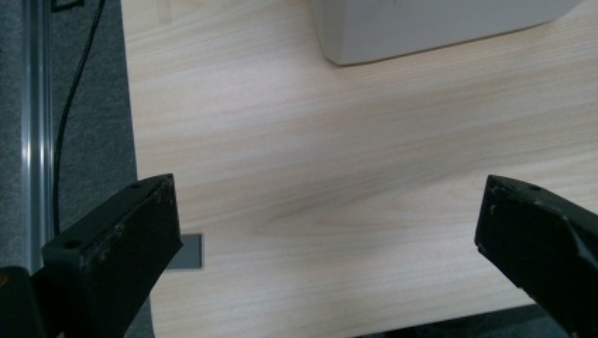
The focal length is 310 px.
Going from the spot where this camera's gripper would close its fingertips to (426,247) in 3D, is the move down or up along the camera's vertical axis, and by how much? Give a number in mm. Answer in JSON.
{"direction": "down", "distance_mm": 39}

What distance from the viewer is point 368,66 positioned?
204mm

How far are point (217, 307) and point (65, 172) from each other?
3.187ft

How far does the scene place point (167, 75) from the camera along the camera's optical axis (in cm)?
21.4

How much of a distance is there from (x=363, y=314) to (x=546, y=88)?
183mm

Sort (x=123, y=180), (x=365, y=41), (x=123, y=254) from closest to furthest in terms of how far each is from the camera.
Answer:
(x=123, y=254) < (x=365, y=41) < (x=123, y=180)

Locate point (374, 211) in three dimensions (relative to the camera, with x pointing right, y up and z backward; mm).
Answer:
(46, -26, -188)

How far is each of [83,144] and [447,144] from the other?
1.029m

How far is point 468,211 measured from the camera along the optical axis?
18.4 centimetres

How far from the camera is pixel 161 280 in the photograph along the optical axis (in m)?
0.190

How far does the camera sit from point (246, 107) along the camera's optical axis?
0.675 ft

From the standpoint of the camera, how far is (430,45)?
193 mm

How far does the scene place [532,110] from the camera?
0.629 ft

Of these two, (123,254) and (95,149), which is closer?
(123,254)

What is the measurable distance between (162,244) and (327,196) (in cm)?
12.1

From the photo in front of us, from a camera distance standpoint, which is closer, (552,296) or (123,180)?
(552,296)

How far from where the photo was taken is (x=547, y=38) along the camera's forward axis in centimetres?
19.9

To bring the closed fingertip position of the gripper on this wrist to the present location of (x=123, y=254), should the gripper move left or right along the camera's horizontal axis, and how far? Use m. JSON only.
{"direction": "left", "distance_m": 0.049}

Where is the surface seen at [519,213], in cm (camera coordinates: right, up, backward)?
(5.6, -1.1, -7.7)

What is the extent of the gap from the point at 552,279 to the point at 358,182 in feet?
0.411

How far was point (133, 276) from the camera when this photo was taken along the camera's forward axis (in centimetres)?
7.1

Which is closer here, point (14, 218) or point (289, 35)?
point (289, 35)

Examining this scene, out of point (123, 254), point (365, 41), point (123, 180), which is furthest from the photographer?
point (123, 180)

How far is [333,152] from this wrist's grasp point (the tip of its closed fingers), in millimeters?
86

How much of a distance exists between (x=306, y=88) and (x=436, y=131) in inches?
3.48

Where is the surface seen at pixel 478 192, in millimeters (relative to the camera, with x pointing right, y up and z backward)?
(109, -14, -185)

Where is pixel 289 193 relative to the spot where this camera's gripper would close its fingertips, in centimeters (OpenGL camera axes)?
(-1.5, -0.8, -8.0)
